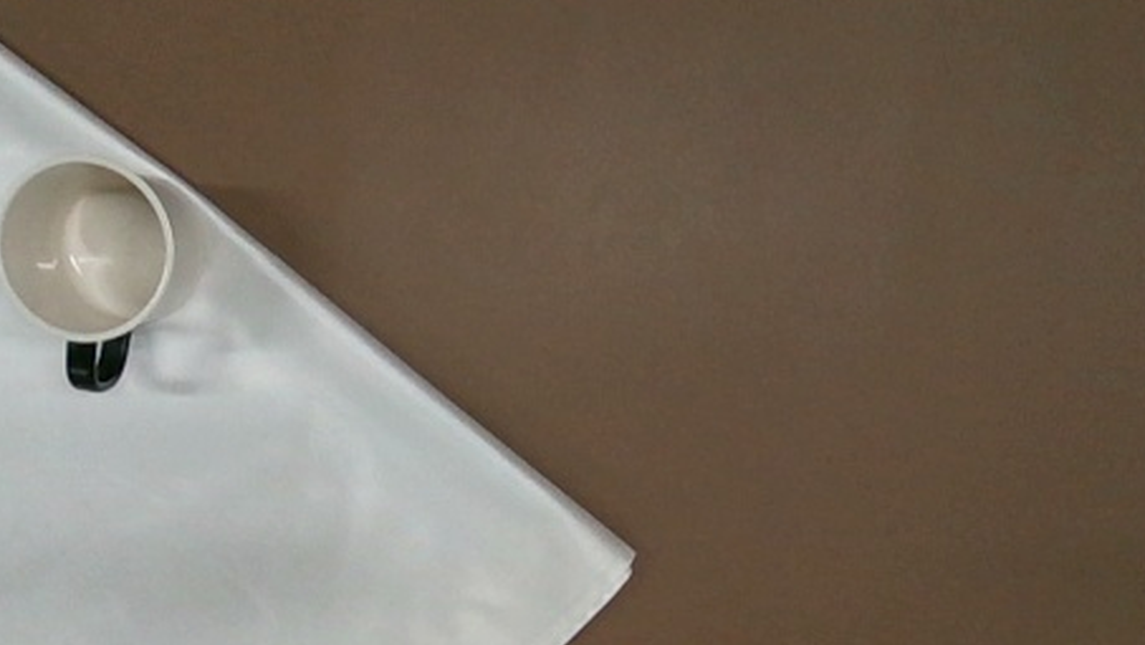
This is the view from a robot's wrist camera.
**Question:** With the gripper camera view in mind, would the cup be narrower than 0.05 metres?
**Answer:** nope

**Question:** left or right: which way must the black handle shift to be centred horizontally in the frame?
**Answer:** right

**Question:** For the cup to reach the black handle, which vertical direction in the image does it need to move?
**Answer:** down

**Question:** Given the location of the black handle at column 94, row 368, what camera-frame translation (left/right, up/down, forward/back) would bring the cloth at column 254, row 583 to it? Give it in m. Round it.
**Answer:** left 0.09, then up 0.13, then back 0.03

